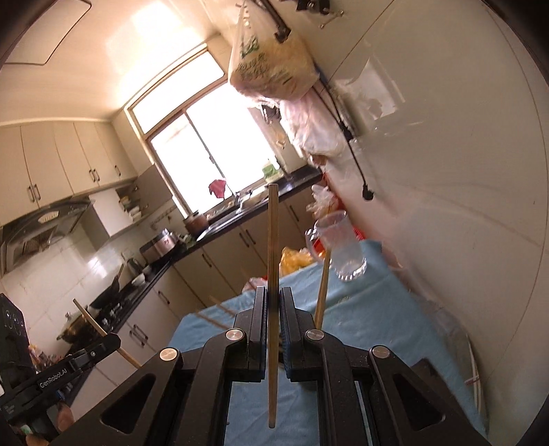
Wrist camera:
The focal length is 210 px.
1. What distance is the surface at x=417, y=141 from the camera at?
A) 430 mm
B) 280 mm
B)
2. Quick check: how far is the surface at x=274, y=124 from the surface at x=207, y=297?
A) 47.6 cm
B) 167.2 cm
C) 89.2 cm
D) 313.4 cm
B)
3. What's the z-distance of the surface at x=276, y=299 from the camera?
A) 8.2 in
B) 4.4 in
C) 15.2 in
B)
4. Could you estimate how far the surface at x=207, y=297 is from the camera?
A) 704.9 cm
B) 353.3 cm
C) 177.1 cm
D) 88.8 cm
C)
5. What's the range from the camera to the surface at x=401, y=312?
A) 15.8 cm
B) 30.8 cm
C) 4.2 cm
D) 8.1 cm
B)
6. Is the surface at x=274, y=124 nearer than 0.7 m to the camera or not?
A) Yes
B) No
B)
